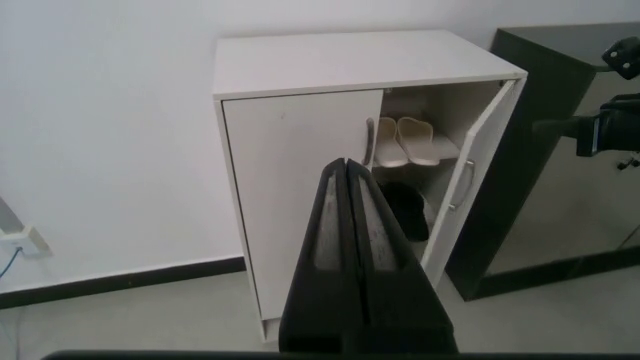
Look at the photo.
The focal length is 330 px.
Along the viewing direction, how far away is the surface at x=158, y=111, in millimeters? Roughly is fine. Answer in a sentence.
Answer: I'd say 765 mm.
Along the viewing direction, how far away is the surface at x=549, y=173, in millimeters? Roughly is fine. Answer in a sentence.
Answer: I'd say 768 mm.
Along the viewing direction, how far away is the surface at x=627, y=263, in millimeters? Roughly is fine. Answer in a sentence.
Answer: I'd say 1329 mm.
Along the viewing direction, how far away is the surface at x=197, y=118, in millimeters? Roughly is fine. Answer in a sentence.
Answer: I'd say 796 mm.
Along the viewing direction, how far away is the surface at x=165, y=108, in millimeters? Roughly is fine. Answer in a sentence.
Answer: I'd say 763 mm.
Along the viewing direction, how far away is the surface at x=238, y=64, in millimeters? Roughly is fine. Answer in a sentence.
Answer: I'd say 564 mm.
